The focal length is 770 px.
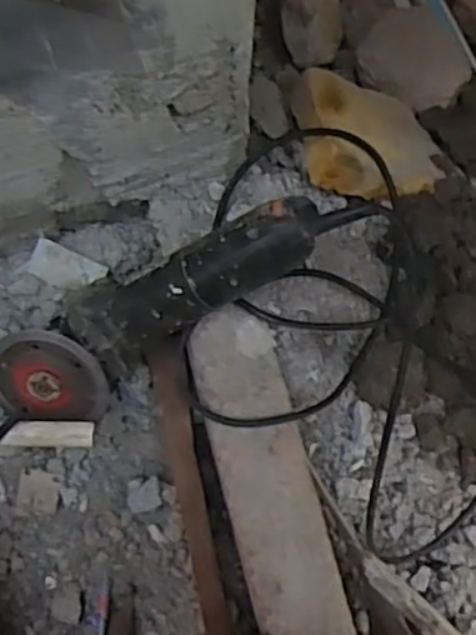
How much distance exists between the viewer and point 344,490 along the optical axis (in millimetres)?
667

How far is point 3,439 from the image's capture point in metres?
0.602

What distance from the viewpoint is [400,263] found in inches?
27.63

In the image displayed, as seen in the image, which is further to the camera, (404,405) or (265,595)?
(404,405)

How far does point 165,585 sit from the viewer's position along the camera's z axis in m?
0.667

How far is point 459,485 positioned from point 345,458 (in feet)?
0.368

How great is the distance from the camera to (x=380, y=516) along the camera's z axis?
67.1 cm

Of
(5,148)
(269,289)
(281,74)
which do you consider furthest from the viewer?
(281,74)

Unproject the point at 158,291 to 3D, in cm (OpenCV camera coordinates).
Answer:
(-6.1, -1.9, 58.8)

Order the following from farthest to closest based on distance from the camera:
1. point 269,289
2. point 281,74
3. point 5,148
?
1. point 281,74
2. point 269,289
3. point 5,148

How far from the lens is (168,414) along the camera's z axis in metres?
0.669

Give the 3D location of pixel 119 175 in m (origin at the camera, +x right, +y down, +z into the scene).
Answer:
(-0.096, -0.115, 0.624)

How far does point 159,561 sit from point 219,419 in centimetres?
15.6

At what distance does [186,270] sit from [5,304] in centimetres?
20.3

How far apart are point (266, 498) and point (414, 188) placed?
0.311m

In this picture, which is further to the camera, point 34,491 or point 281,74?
point 281,74

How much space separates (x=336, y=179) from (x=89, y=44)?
26.6cm

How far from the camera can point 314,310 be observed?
0.661 metres

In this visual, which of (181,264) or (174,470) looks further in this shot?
(174,470)

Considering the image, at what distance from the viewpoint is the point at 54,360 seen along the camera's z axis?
0.597 metres

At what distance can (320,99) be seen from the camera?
0.693m

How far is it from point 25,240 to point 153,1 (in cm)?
28.2

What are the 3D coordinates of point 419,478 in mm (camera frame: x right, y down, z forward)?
(164, 146, 688)
